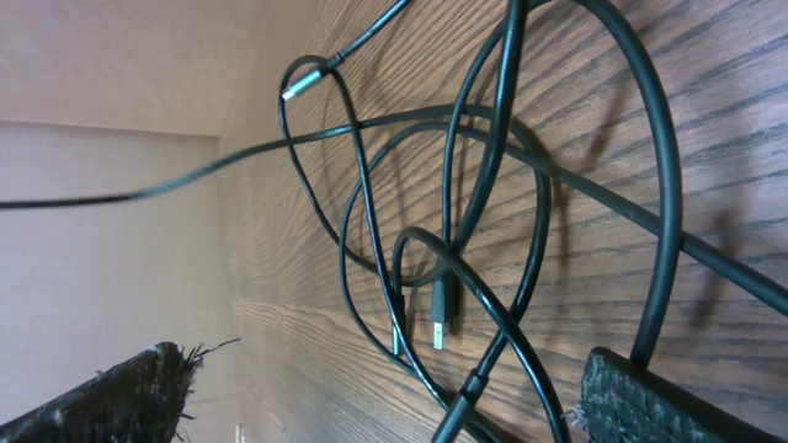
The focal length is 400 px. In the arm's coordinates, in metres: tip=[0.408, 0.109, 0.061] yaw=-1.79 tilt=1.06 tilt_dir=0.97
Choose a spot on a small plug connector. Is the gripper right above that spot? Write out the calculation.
Small plug connector: pixel (447, 288)
Where the gripper would land: (580, 314)
Offset right in the image ≈ -0.067 m
Offset up in the image ≈ -0.007 m (as if seen from straight overhead; perspective puts the point's pixel above the landing spot)
Image right, in the arm's axes = (cos(yaw), sin(yaw)) = (cos(-1.79), sin(-1.79)) = (-0.217, -0.976)
Image up, in the arm's axes = (-sin(yaw), cos(yaw)) = (0.976, -0.217)
Move = offset right × image right + offset up × image up = -0.067 × (-0.217, -0.976) + (-0.007) × (0.976, -0.217) = (0.008, 0.067) m
New position = tip + move = (0.408, 0.109) + (0.008, 0.067) = (0.416, 0.176) m
Length of the move = √(0.008² + 0.067²) = 0.067 m
Lined up (within 0.02 m)? 0.067 ≥ 0.02, so no
